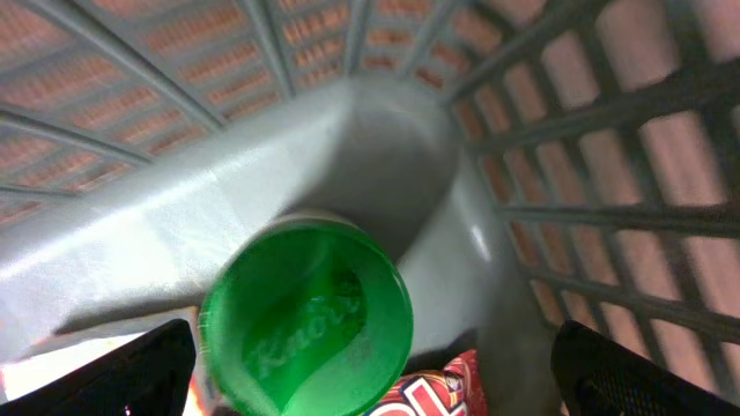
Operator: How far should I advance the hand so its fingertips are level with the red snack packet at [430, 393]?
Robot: The red snack packet at [430, 393] is 61 millimeters ahead.
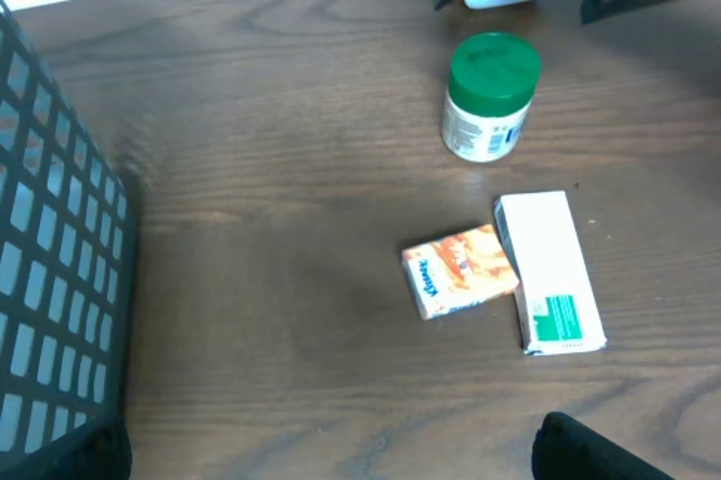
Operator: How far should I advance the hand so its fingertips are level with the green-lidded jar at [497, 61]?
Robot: The green-lidded jar at [497, 61] is 327 millimeters ahead.
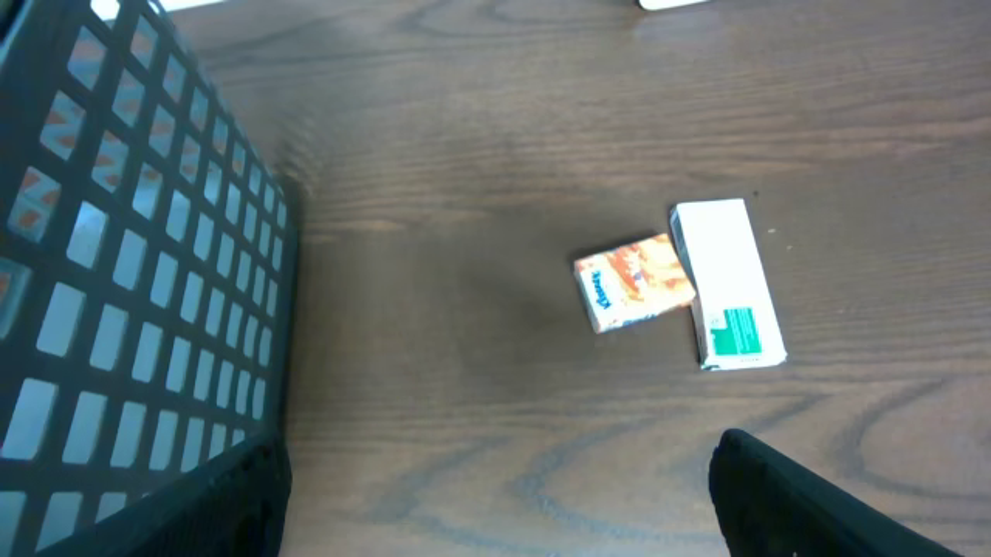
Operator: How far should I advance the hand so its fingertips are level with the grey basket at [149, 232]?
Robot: The grey basket at [149, 232] is 152 millimeters ahead.
